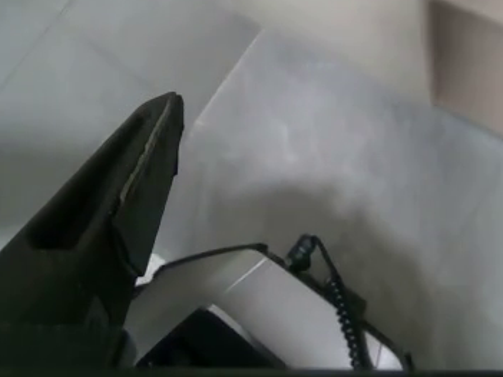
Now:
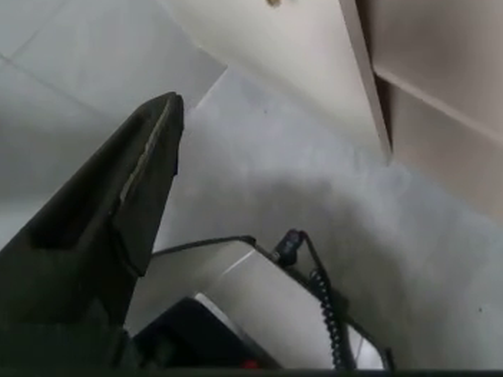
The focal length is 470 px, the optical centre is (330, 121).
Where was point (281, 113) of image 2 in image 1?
[315, 75]
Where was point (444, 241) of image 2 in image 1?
[490, 187]
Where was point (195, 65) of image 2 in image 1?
[227, 32]
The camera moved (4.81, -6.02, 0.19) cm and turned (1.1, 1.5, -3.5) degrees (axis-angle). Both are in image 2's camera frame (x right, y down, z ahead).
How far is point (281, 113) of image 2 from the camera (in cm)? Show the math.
Same point in image 1: (315, 75)
Lens distortion: small
With the camera's turn undone = (315, 75) rotated by (-1.1, -1.5, 3.5) degrees = (305, 83)
Disparity in y = 83 - 113 = -30 px
Pixels from centre = 83 - 121 = -38 px
Depth = (focal length * move down - pixels from centre * move ahead) / disparity = (470 * (-6.02) - (-38) * 0.19) / (-30) = (-2829.4 - (-7.22)) / (-30) = -2822.18 / (-30) = 94.1 cm
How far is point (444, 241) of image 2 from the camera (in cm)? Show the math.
Same point in image 1: (490, 187)
Lens distortion: small
With the camera's turn undone = (490, 187) rotated by (-1.1, -1.5, 3.5) degrees = (472, 205)
Disparity in y = 205 - 241 = -36 px
Pixels from centre = 205 - 121 = 84 px
Depth = (focal length * move down - pixels from centre * move ahead) / disparity = (470 * (-6.02) - 84 * 0.19) / (-36) = (-2829.4 - 15.96) / (-36) = -2845.36 / (-36) = 79.0 cm
